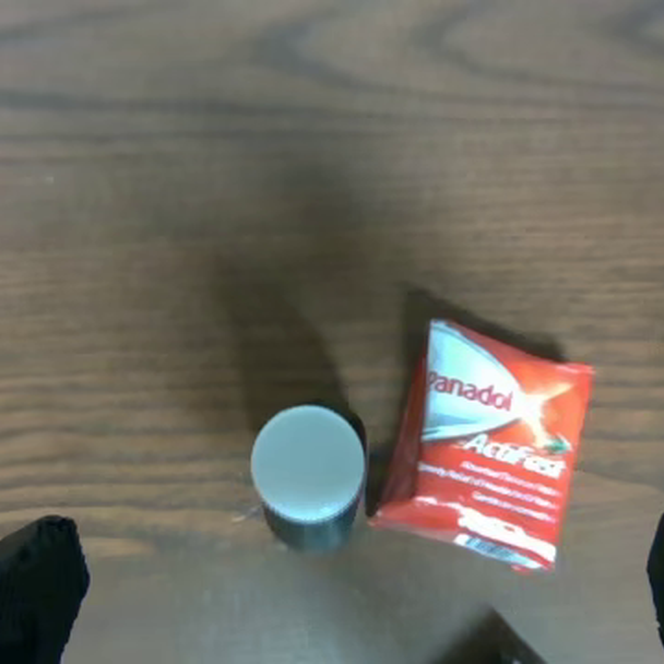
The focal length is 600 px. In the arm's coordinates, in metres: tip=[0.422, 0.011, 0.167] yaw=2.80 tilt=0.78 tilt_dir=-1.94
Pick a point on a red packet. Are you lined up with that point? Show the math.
Red packet: pixel (478, 486)
Going straight down, the gripper lands at: (339, 540)
Error right in the picture ~ 0.052 m
Error up in the picture ~ 0.020 m
Picture right, in the arm's axes = (cos(yaw), sin(yaw)) = (cos(2.80), sin(2.80)) = (-0.942, 0.335)
Picture up, in the arm's axes = (-sin(yaw), cos(yaw)) = (-0.335, -0.942)
Move = error right * picture right + error up * picture up = 0.052 * (-0.942, 0.335) + 0.020 * (-0.335, -0.942) = (-0.056, -0.001) m
Goal = tip + move = (0.422, 0.011) + (-0.056, -0.001) = (0.366, 0.010) m
Distance to move = sqrt((-0.056)**2 + (-0.001)**2) = 0.056 m
Lined up (within 0.02 m)? 0.056 >= 0.02, so no
